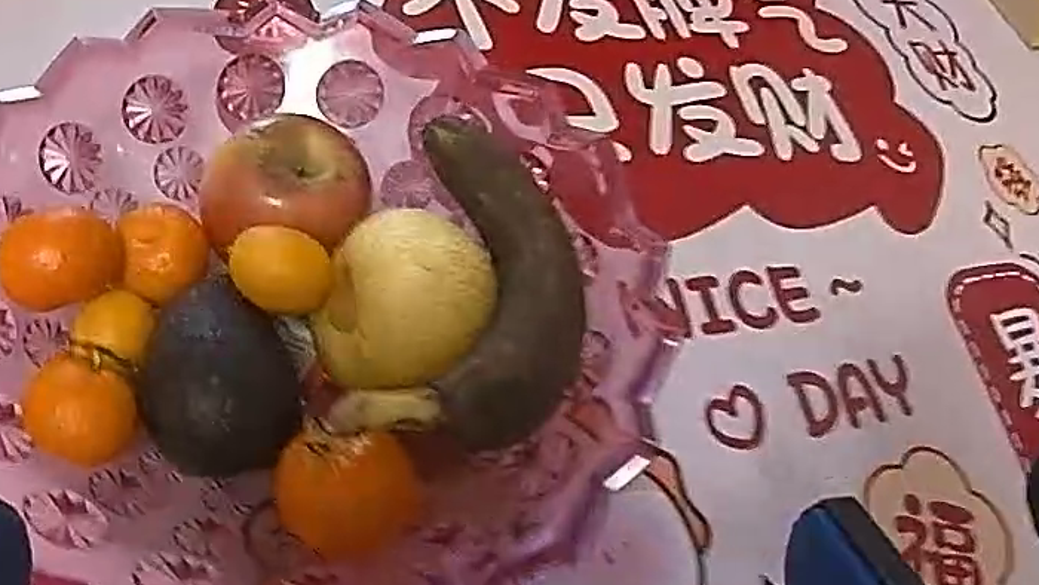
In reality, the large orange at (348, 490) is 46 mm wide.
The red apple and the large orange at (348, 490) differ in depth, and the closer of them is the large orange.
Straight-line distance, the fruit bowl at (192, 572) to the large orange at (348, 490): 56 mm.
